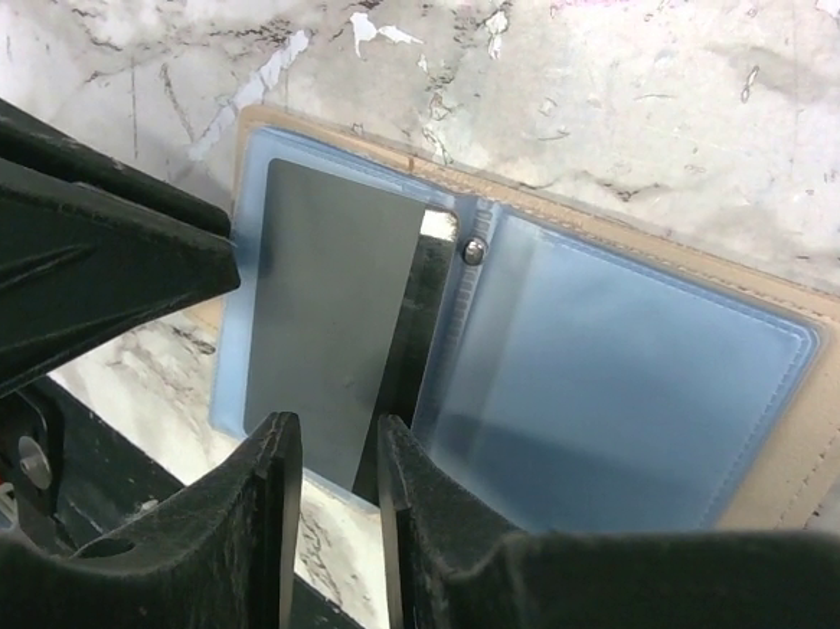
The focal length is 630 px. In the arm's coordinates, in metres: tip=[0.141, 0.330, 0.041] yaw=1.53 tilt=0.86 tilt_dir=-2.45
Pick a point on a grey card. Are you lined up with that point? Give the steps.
Grey card: at (322, 302)
Where the gripper would land if lowered straight down: (384, 405)
Gap right in the image ≈ -0.019 m
Gap up in the image ≈ 0.025 m
Image right, in the arm's axes = (cos(yaw), sin(yaw)) = (cos(1.53), sin(1.53)) = (0.041, 0.999)
Image up, in the arm's axes = (-sin(yaw), cos(yaw)) = (-0.999, 0.041)
Move = gap right × image right + gap up × image up = -0.019 × (0.041, 0.999) + 0.025 × (-0.999, 0.041) = (-0.026, -0.018) m
New position = tip + move = (0.141, 0.330) + (-0.026, -0.018) = (0.115, 0.312) m
Length of the move = √((-0.026)² + (-0.018)²) = 0.032 m
Lined up (within 0.02 m)? 0.032 ≥ 0.02, so no
